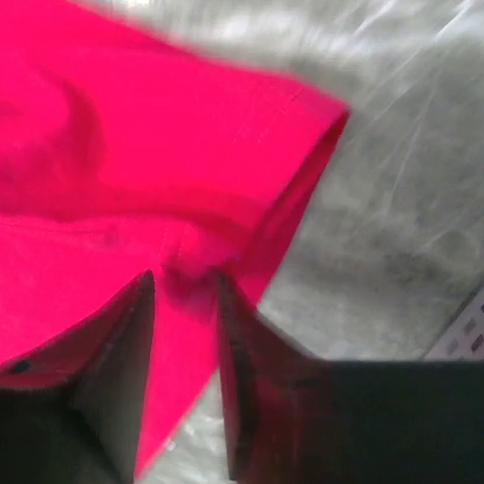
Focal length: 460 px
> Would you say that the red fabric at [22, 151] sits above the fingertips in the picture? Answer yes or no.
Yes.
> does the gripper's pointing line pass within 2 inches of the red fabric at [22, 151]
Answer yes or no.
no
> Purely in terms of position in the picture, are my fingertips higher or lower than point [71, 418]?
The fingertips are higher in the picture.
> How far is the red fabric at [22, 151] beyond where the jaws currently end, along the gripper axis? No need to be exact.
0.06 meters from the fingertips.
